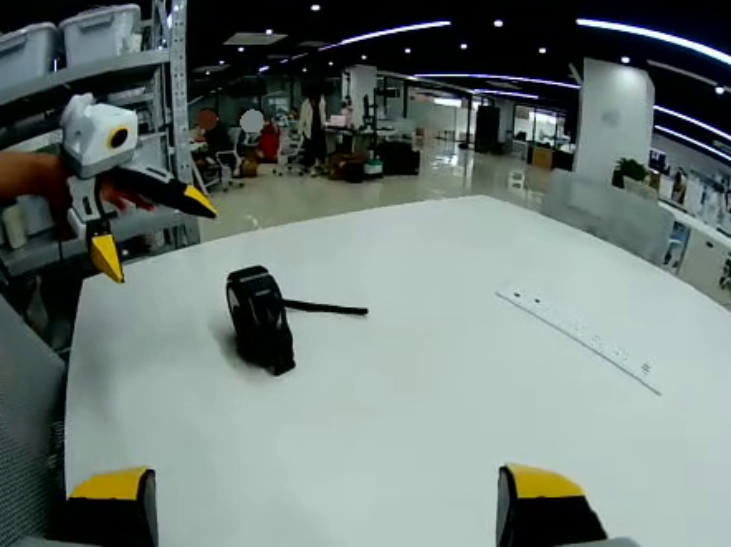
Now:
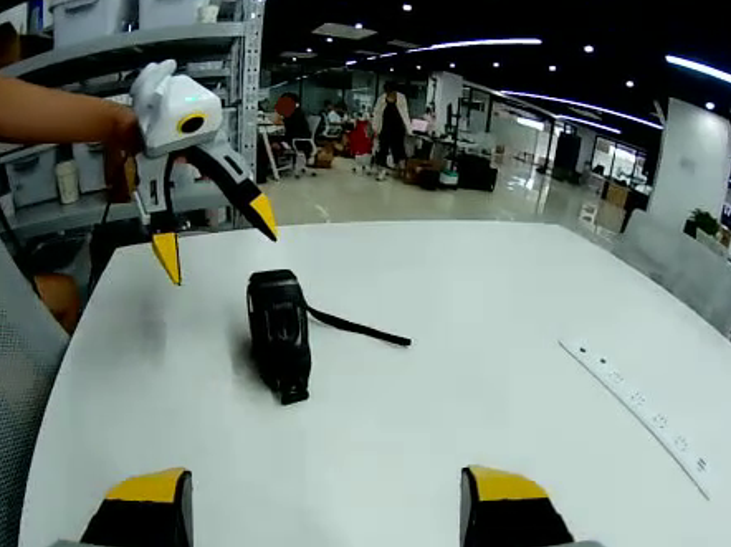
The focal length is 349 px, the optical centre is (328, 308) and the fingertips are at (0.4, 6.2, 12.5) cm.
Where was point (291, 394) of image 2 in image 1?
[281, 365]
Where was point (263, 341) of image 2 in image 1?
[250, 326]
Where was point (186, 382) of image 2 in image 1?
[186, 376]
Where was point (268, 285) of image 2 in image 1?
[247, 279]
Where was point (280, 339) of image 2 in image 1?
[266, 320]
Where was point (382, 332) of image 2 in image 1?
[343, 307]
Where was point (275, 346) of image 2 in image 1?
[260, 328]
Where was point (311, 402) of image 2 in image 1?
[298, 370]
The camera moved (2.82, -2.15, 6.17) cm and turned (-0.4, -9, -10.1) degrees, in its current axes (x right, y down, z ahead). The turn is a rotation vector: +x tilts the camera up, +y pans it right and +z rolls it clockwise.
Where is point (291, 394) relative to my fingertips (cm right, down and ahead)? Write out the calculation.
In image 1: (281, 365)
Lens distortion: small
Without the rotation = (281, 365) rotated by (0.4, 9, 10.1) degrees = (327, 358)
Shift in x = 327 − 291 = 36 px
Pixels from centre = 327 − 328 = -1 px
Depth = (focal length × move right − pixels from centre × move ahead) / shift = (349 × 2.82 − (-1) × 6.17) / 36 = (984.18 − (-6.17)) / 36 = 990.35 / 36 = 27.5 cm
Right of the camera = (x − centre x) × depth / focal length = (291 − 328) × 27.5 / 349 = -2.9 cm
Down from the camera = (y − centre y) × depth / focal length = (394 − 308) × 27.5 / 349 = 6.8 cm
From the fingertips = (right, down, depth) − fingertips = (-2.9, 6.8, 27.5) − (0.4, 6.2, 12.5) = (-3.3, 0.6, 15.0) cm
If I closed now, would that point be between the fingertips? no
